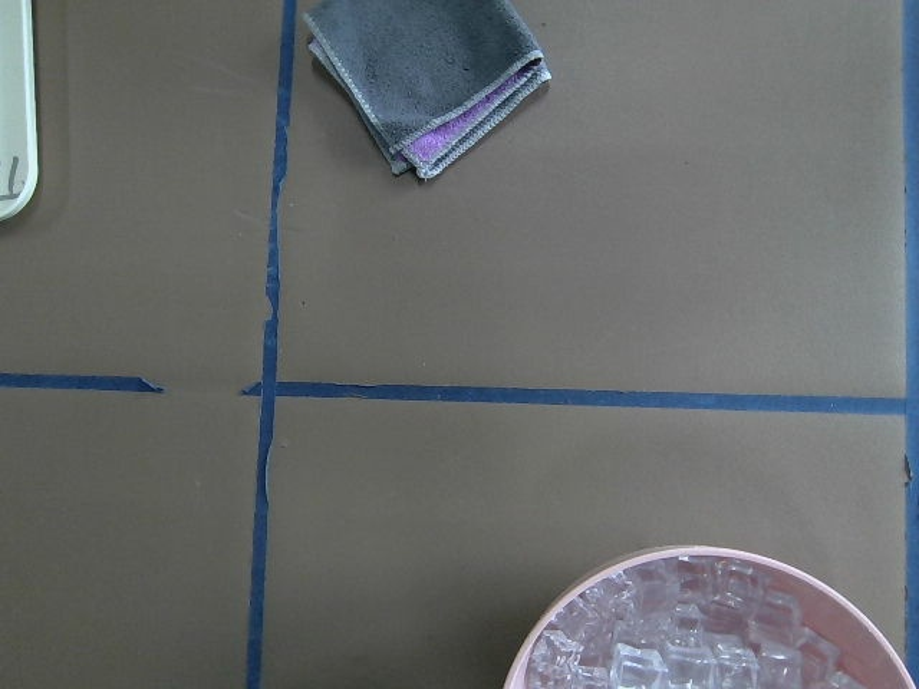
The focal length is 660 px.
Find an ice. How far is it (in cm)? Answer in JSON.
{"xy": [639, 668], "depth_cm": 35.3}
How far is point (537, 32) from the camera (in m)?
0.435
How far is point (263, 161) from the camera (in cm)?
45.1
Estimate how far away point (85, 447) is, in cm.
45.3
